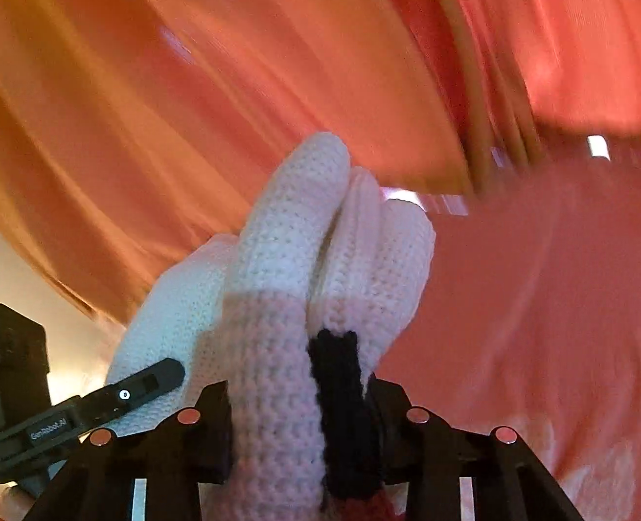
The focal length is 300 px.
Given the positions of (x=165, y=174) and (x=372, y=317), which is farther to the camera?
(x=165, y=174)

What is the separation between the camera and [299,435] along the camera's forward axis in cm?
7.4

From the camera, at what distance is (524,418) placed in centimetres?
21.7

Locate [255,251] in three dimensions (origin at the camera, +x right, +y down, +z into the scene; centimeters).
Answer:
(-2.1, -0.3, 9.8)

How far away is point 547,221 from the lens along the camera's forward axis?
332 millimetres

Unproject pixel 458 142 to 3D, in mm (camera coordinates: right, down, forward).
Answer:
(186, -160, 355)

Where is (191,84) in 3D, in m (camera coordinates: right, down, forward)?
(-0.184, -0.265, 0.363)

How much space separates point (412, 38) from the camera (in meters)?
0.255

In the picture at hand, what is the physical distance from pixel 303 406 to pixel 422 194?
0.423m

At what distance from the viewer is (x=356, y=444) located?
7.3 centimetres

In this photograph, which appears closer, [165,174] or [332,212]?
[332,212]

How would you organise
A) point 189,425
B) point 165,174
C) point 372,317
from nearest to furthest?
point 189,425 < point 372,317 < point 165,174

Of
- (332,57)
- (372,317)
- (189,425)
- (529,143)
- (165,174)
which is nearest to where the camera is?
(189,425)

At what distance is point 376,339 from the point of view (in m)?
0.100

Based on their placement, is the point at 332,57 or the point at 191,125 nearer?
the point at 332,57

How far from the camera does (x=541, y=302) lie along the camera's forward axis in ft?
0.912

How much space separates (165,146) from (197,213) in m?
0.158

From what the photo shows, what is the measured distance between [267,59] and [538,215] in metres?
0.410

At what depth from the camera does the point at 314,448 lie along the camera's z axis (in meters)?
0.073

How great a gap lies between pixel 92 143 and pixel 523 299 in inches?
28.16

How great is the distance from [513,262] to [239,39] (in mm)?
433

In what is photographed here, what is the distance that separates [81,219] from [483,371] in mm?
796

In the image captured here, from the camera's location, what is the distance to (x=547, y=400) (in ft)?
0.704
